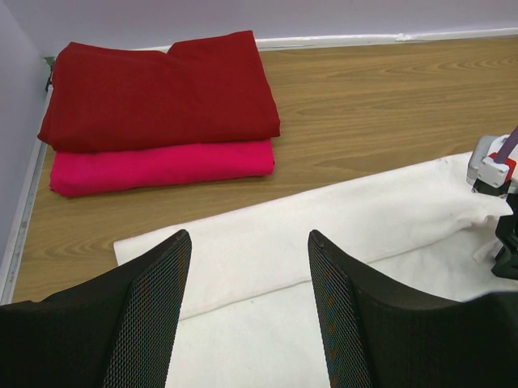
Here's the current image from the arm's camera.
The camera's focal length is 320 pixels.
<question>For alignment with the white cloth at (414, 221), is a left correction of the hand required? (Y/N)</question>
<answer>N</answer>
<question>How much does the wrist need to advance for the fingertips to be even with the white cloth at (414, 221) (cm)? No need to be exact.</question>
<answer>14 centimeters</answer>
